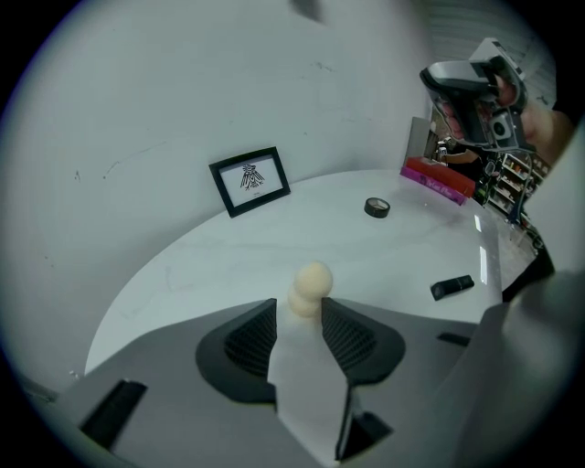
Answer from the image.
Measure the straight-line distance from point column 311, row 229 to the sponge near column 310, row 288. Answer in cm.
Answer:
13.9 centimeters
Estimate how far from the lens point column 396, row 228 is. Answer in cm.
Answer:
21.8 centimeters
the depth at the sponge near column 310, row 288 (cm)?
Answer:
10.3 centimeters
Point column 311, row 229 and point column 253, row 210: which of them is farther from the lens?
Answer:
point column 253, row 210
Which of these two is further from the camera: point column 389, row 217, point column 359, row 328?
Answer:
point column 389, row 217
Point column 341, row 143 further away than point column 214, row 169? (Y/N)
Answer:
Y
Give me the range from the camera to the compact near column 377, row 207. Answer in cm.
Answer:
23.7 centimeters
